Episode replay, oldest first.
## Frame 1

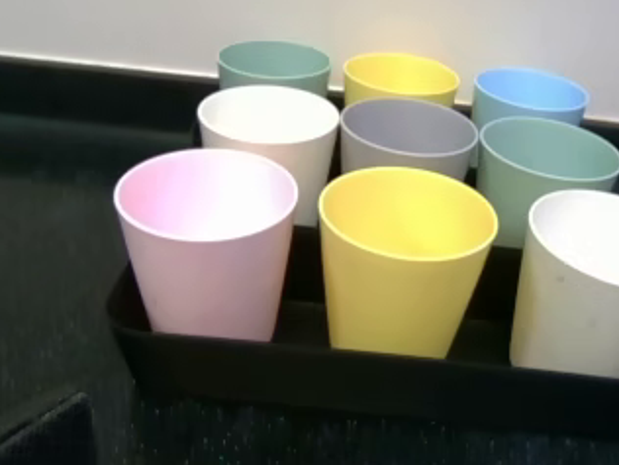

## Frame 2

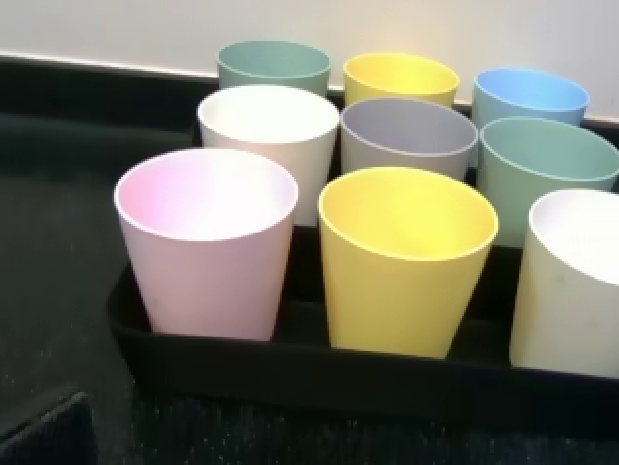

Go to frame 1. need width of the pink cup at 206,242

About 6.5cm.

